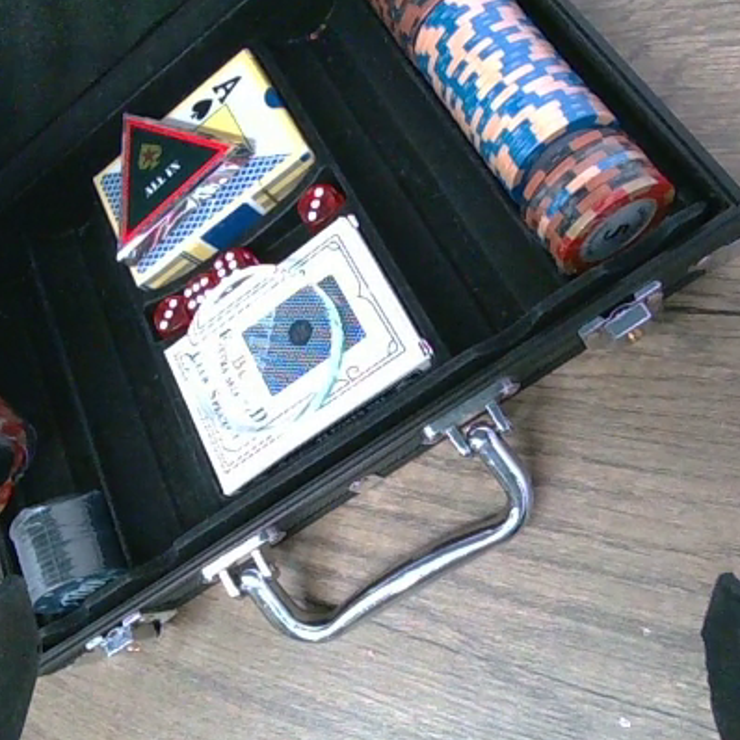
To place the silver hinge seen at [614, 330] at the silver-backed card deck, the robot would have to move it horizontally to the left in the image.
The photo shows the silver hinge, relative to the silver handle, on the right.
From the red-black triangle seen at [168, 158], the spot where the silver handle seen at [255, 581] is lies, in the camera's frame, 4.2cm to the right, 15.7cm down and 4.6cm back.
The way the silver handle must go, vertically in the frame, to land at the silver-backed card deck is up.
